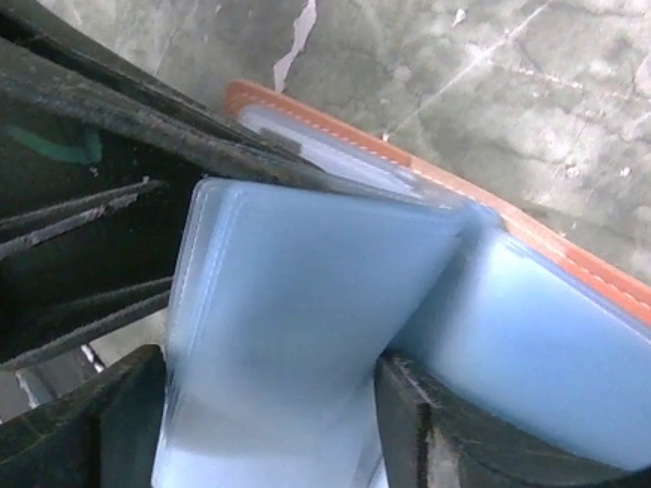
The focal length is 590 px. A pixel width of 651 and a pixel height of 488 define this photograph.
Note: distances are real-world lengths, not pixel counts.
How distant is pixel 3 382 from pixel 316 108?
0.269 meters

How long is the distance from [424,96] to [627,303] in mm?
62

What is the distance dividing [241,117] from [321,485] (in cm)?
10.5

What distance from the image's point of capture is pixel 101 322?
0.389 ft

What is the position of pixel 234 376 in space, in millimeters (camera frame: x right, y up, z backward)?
(-20, -29, -126)

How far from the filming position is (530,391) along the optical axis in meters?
0.116

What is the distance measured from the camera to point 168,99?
0.385 ft

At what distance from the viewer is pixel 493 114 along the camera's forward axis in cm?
13.0

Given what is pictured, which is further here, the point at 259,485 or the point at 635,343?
the point at 259,485

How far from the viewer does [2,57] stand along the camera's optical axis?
9.5cm

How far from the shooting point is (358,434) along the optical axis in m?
0.145

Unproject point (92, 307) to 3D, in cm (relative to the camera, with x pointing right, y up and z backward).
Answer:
(-5.0, -1.3, -12.2)

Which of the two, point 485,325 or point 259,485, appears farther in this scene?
point 259,485

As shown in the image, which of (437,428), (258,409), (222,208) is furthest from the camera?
(258,409)

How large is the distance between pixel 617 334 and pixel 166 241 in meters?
0.089

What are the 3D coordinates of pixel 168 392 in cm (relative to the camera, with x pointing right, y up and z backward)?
(-3.7, -3.5, -13.4)

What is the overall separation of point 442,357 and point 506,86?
0.059 m

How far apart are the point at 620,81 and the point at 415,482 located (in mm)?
83

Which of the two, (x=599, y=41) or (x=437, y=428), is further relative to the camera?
(x=599, y=41)

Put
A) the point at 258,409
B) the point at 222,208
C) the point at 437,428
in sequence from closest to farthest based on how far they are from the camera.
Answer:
the point at 437,428 → the point at 222,208 → the point at 258,409

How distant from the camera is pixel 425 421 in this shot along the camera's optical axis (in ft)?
0.315

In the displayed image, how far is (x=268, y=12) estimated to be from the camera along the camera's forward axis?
16.3 cm

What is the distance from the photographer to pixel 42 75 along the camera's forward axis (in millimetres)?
98
